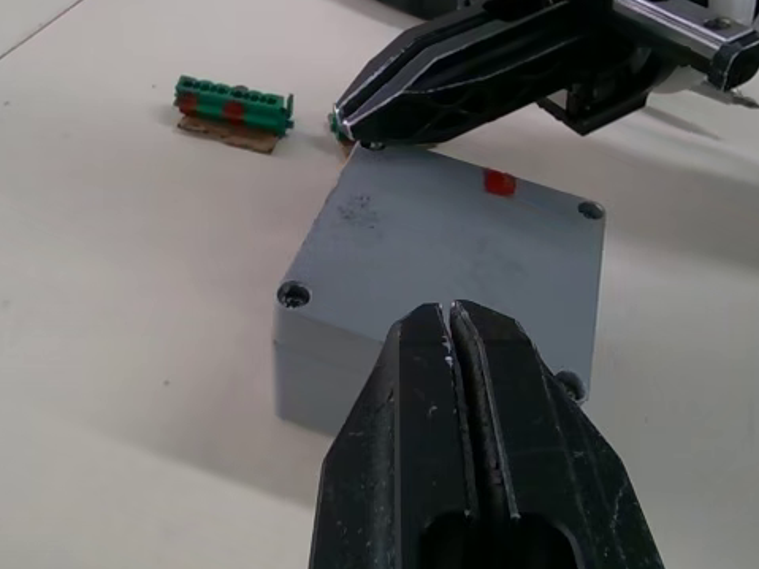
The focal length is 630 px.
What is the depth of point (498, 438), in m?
0.064
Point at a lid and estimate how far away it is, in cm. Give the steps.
Position in the image: (469, 224)
Edge pixels: (300, 251), (597, 276)
Apparent size = √((597 - 300)² + (276 - 251)²) = 298 px
True size ≈ 8.0 cm
Depth = focal length × true size / apparent size = 630 × 8.0 / 298 = 16.9 cm
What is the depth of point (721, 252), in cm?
26.9
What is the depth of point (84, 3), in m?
0.317
